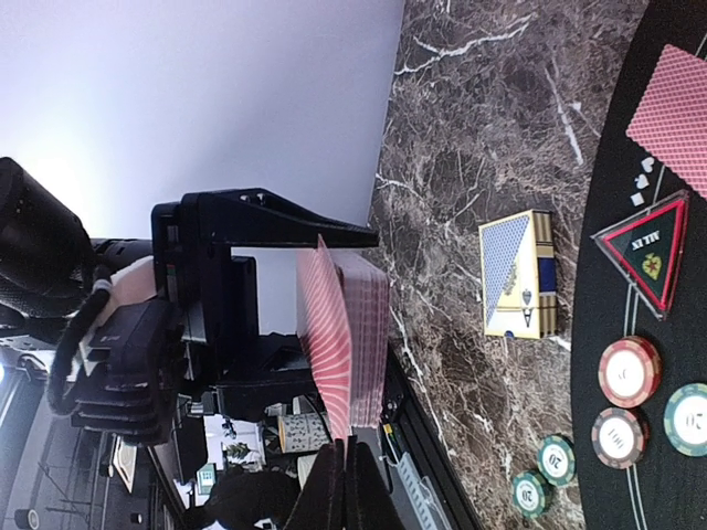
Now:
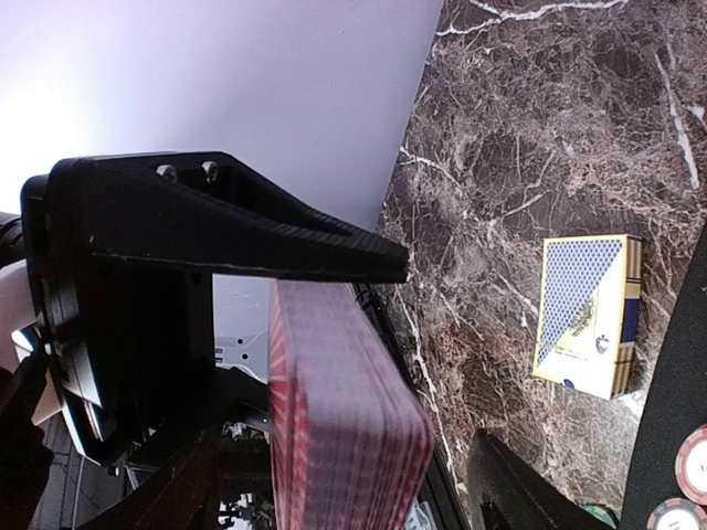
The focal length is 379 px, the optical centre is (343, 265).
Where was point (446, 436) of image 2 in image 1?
[435, 411]
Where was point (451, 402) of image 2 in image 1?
[435, 380]
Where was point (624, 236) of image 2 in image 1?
[530, 211]
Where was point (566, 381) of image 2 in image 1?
[507, 332]
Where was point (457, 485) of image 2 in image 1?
[449, 451]
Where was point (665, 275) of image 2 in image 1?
[569, 235]
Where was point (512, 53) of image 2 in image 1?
[449, 84]
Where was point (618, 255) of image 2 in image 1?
[527, 226]
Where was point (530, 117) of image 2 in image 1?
[465, 134]
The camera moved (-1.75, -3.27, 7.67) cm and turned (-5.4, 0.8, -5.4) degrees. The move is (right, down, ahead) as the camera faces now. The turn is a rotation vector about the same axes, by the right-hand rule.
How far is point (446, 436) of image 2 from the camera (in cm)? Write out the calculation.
Same point in image 1: (435, 411)
Lens distortion: too large to triangulate
Estimated depth ≈ 33.9 cm
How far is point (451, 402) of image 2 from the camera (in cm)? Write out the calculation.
Same point in image 1: (435, 380)
Lens distortion: too large to triangulate
Estimated depth ≈ 33.9 cm
